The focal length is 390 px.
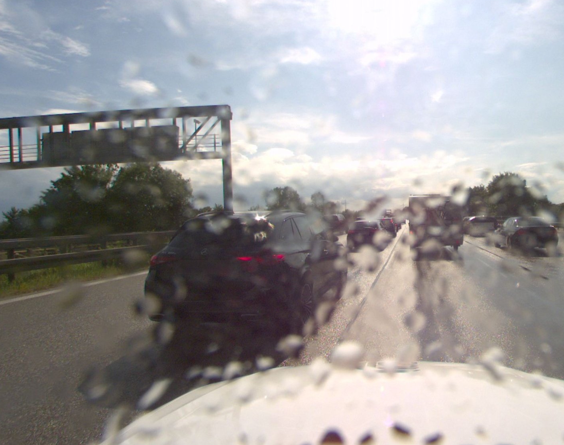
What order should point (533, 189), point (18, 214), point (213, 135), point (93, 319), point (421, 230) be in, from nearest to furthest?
point (93, 319), point (421, 230), point (213, 135), point (533, 189), point (18, 214)

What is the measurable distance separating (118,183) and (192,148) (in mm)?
27522

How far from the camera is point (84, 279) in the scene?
1193 centimetres

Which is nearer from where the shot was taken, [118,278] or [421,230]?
[118,278]

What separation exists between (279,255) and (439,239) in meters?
11.3

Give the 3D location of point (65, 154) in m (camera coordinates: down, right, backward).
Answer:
(-4.07, -12.29, -27.25)

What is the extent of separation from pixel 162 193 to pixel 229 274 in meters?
50.6

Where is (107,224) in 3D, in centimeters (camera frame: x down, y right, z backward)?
(14, -1716, -4659)

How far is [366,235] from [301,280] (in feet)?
40.8

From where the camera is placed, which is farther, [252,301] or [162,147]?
[162,147]

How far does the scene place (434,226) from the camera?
13.7 m

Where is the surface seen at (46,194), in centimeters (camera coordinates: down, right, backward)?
(-285, -2267, -4674)

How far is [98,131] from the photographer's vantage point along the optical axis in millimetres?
26731

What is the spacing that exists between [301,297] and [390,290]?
3.23m

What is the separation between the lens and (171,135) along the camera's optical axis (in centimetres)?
2515

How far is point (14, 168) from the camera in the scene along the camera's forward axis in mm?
27747

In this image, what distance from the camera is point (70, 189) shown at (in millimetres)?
46582

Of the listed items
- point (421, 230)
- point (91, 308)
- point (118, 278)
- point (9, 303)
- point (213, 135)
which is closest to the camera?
point (91, 308)

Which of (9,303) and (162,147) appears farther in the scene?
(162,147)

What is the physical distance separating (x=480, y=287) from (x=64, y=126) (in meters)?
26.8

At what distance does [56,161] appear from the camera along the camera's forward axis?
2628 cm

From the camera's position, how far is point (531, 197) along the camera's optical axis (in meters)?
56.9

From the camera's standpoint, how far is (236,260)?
15.1 feet
